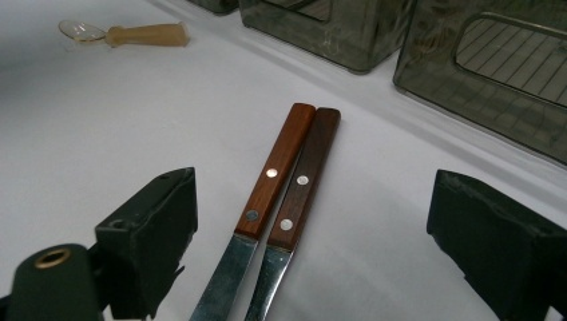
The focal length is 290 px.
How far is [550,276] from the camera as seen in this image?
0.06 metres

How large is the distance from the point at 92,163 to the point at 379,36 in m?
0.21

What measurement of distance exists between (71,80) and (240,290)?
24.1 centimetres

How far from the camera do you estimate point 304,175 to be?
15.3 centimetres

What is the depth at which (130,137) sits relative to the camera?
0.648ft

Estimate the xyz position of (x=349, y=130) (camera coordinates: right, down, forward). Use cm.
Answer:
(4.2, -1.9, 18.6)

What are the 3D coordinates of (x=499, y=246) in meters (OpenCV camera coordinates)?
(0.051, 0.020, 0.068)

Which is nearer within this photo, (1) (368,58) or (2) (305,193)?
(2) (305,193)

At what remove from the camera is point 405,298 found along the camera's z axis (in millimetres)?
120

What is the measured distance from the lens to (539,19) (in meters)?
0.13

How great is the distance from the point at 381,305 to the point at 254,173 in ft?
0.30

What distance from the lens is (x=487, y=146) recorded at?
6.70 inches

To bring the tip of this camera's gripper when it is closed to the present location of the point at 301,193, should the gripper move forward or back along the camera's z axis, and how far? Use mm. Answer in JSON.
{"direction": "forward", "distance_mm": 34}

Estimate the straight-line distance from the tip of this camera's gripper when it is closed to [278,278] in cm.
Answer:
4.8

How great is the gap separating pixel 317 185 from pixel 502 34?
0.23 m

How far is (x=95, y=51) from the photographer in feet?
0.93

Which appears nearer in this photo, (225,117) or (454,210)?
(454,210)

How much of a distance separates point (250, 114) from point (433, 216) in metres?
0.14

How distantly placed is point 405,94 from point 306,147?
9.2 centimetres

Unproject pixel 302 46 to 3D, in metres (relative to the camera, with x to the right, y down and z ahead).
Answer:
(0.017, -0.097, 0.247)

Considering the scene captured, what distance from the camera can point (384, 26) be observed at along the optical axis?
0.669ft

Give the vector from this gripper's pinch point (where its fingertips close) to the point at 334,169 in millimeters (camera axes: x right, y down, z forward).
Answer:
(21, -2, 55)

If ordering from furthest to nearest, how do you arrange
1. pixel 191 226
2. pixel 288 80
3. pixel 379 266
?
1. pixel 288 80
2. pixel 379 266
3. pixel 191 226

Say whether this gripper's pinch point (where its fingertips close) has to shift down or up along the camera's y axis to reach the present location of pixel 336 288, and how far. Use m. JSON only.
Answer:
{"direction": "down", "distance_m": 0.049}

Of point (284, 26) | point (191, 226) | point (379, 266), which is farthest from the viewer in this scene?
point (284, 26)

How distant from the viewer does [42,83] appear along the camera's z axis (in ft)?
0.82

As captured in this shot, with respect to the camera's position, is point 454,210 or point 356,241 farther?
point 356,241
